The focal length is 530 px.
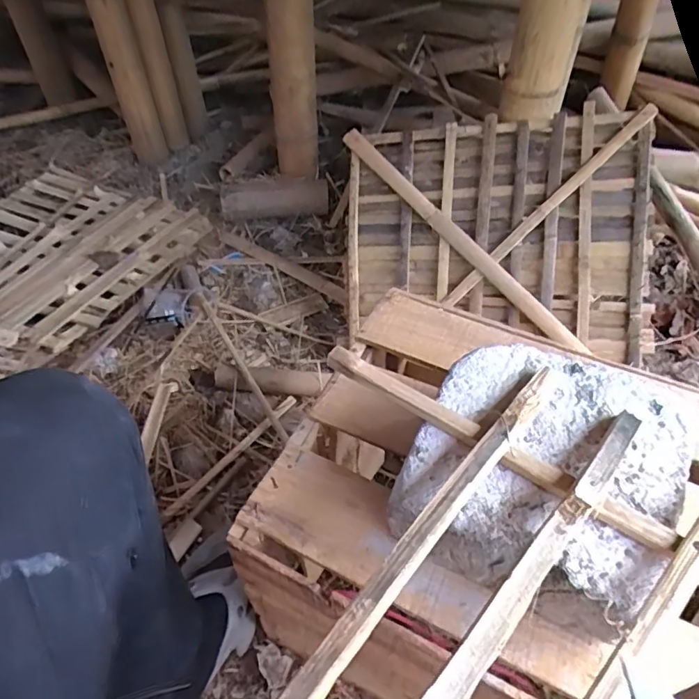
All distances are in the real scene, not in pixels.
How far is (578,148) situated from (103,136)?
1315mm

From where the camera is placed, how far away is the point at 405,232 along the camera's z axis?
996 millimetres

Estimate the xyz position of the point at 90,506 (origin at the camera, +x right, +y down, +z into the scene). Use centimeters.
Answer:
(-16.8, 10.1, 34.1)

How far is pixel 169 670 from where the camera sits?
542 mm

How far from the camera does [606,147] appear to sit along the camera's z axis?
883mm

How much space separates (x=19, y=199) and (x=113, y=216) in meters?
0.255

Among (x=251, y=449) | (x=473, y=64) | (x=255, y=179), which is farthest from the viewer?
(x=473, y=64)

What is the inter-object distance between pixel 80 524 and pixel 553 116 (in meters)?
0.949

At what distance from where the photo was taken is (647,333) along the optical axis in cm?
86.4

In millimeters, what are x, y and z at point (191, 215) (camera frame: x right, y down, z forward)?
(-410, -347, 1367)

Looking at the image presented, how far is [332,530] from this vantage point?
0.462 m

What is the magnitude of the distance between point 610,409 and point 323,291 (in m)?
0.796

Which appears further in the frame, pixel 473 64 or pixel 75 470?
pixel 473 64

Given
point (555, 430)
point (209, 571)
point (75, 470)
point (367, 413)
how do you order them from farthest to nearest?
1. point (209, 571)
2. point (367, 413)
3. point (555, 430)
4. point (75, 470)

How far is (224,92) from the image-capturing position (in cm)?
169.3

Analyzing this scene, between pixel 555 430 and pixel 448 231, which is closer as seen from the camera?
pixel 555 430

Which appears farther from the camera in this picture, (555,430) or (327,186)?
(327,186)

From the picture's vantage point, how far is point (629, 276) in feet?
2.851

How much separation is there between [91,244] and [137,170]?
0.376 m

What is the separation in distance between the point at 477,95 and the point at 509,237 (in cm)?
58.5

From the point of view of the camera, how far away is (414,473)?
1.306ft

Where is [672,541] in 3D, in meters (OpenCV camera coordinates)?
(0.214, 0.127, 0.349)

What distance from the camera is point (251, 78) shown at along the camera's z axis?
5.594 ft
